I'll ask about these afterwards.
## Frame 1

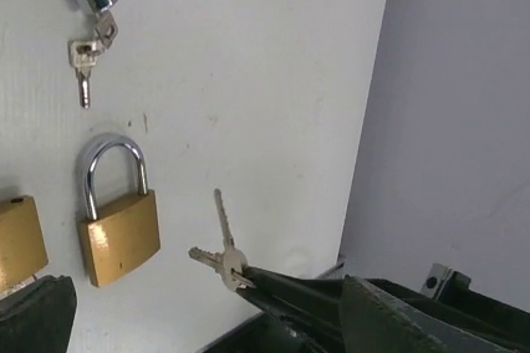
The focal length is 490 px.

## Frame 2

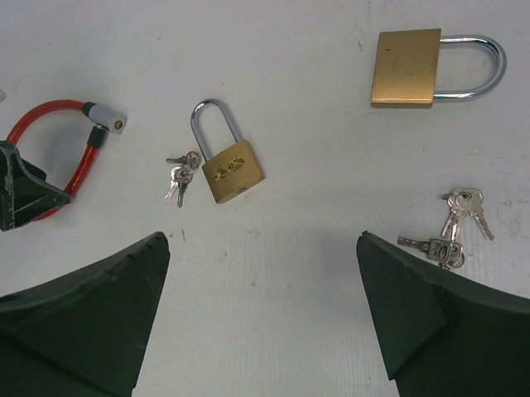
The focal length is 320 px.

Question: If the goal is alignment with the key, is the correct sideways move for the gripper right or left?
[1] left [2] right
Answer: 2

